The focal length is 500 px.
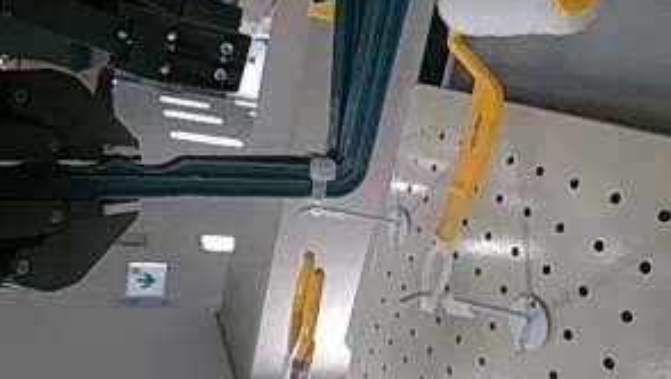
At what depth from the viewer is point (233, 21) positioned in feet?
1.074

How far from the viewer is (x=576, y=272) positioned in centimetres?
29.7

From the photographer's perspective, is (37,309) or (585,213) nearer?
(585,213)

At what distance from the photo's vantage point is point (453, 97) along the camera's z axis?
0.423 meters

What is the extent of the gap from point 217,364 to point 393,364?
2.532 meters

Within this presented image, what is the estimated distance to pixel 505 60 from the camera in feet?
1.362

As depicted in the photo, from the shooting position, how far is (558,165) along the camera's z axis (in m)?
0.315

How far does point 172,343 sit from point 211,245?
2.644 ft

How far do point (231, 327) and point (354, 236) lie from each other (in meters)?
1.058

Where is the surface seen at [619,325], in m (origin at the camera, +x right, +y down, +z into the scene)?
(0.155, 0.074, 0.268)

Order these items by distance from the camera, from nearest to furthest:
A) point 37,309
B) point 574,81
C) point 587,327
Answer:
point 587,327 < point 574,81 < point 37,309

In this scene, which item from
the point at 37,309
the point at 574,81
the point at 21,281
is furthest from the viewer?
the point at 37,309

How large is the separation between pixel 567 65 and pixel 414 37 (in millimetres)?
215

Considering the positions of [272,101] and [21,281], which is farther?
[272,101]

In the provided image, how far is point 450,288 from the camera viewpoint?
402mm

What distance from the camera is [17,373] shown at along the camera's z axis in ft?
7.920

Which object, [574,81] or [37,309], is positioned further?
[37,309]

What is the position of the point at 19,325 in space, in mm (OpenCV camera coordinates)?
(-1766, 762, 2765)

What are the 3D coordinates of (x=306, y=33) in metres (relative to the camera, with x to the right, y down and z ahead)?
(-0.145, -0.806, 2.540)

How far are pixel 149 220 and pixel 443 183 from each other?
3276 mm

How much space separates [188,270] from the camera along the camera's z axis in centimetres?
341.1

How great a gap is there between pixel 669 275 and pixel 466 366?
0.568 ft

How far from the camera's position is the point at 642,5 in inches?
12.07
